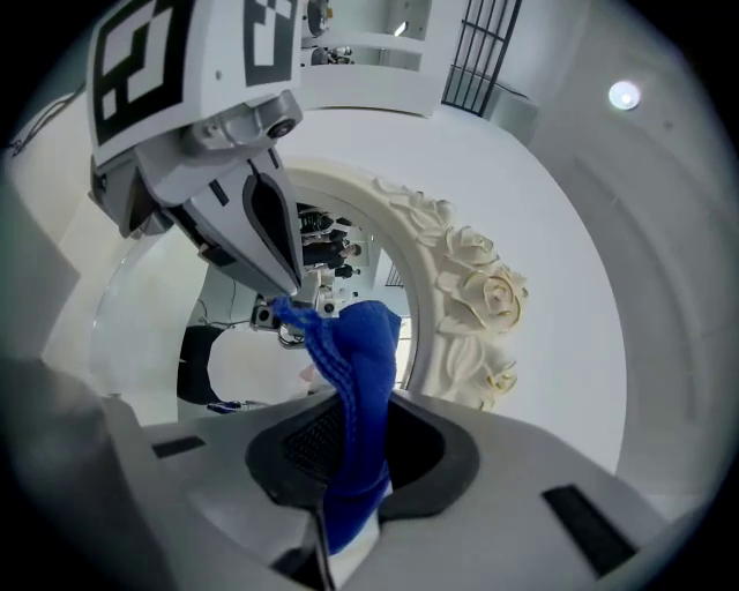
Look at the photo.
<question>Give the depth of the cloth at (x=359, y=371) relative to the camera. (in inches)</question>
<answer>Close to 3.4 in.</answer>
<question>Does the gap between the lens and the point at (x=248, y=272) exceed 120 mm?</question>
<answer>no</answer>
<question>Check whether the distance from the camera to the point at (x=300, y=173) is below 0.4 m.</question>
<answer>yes</answer>
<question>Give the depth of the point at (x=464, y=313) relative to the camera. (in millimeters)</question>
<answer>That's 116 mm.</answer>
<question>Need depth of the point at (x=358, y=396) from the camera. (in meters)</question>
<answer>I'd estimate 0.080 m.</answer>
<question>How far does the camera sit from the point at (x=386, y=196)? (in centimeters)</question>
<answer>The depth is 18.6 cm.</answer>
